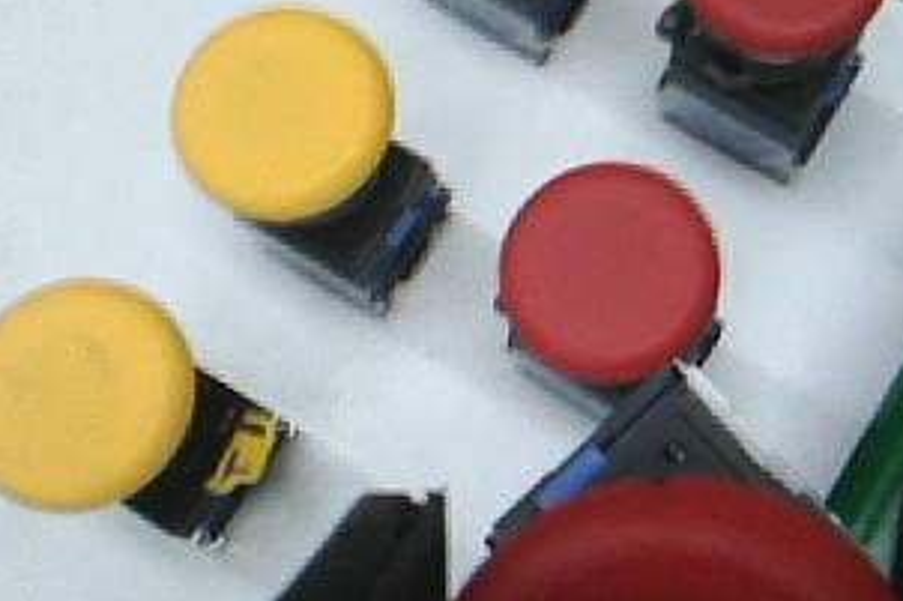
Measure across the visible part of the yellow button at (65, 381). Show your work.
Actual span ≈ 3.8 cm
Edge pixels: (0, 316), (156, 473)
Span in the image = sqrt((156 - 0)^2 + (473 - 316)^2) = 221 px
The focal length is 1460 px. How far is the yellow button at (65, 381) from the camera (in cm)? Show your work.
Depth = focal length * actual span / span in the image = 1460 * 3.8 / 221 = 25.1 cm
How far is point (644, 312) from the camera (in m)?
0.247
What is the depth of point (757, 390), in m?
0.320
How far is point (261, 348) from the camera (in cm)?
32.2
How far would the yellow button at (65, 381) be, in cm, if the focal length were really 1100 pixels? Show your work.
Depth = focal length * actual span / span in the image = 1100 * 3.8 / 221 = 18.9 cm
